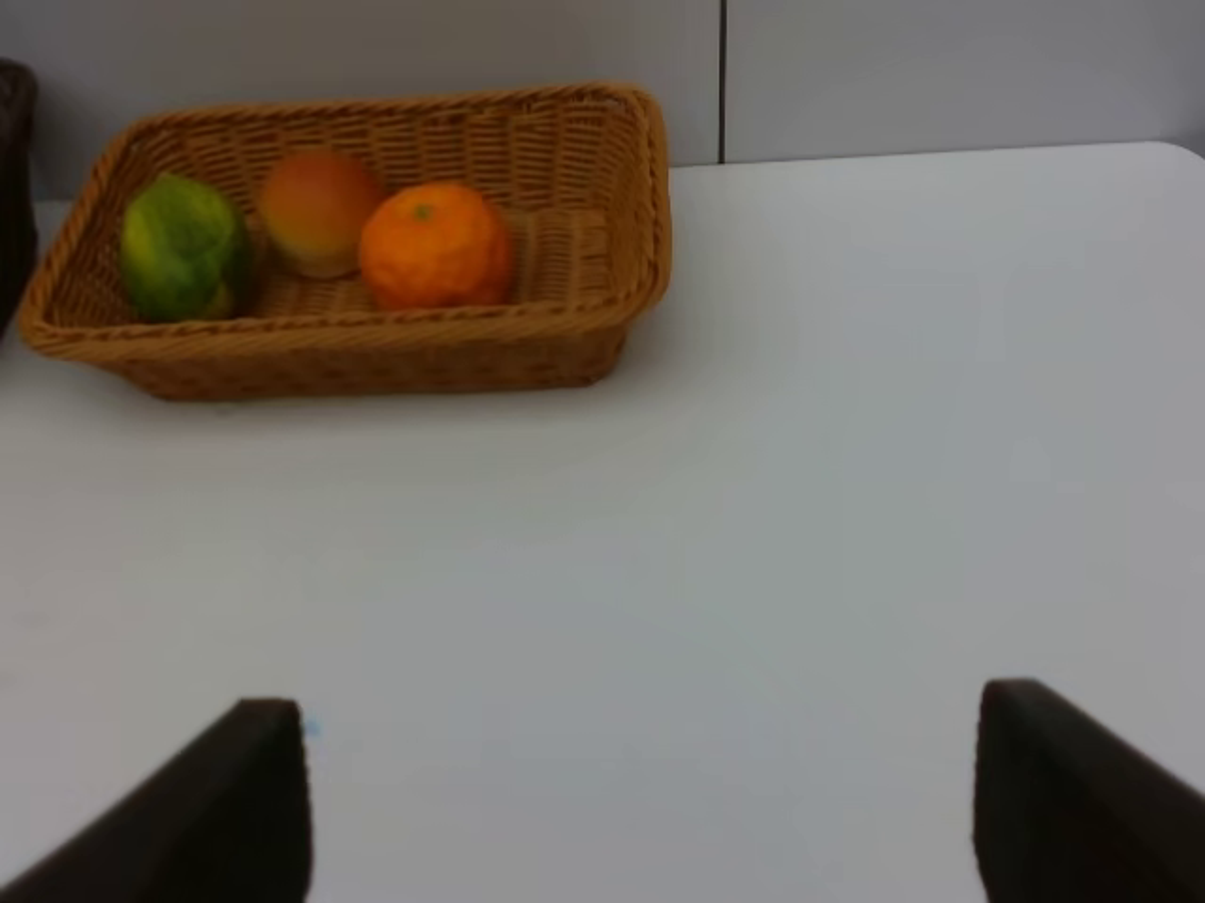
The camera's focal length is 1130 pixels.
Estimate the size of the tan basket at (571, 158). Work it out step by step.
Actual size ≈ 29.6 cm
Edge pixels: (41, 268), (668, 230)
Size in the image = √((668 - 41)² + (268 - 230)²) = 628 px
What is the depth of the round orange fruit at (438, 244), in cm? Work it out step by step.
Actual size ≈ 7.3 cm
Edge pixels: (359, 249), (510, 241)
Size in the image = √((510 - 359)² + (249 - 241)²) = 151 px
Depth = focal length · actual size / size in the image = 1130 · 7.3 / 151 = 54.6 cm
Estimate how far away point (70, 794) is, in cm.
9.7
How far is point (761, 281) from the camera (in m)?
0.60
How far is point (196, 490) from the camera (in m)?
0.53
